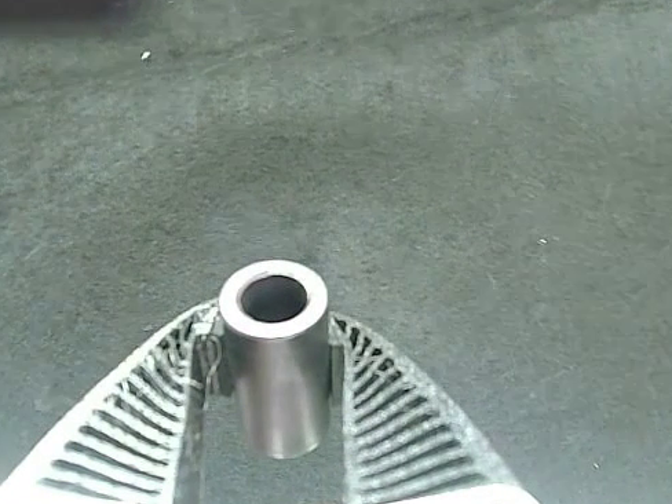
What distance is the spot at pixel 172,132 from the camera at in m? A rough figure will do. Estimated at 0.30 metres.
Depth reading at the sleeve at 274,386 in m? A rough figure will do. Around 0.12 metres.
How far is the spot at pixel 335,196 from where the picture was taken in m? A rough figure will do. Somewhere near 0.29 metres.
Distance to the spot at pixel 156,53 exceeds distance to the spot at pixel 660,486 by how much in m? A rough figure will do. About 0.06 metres.
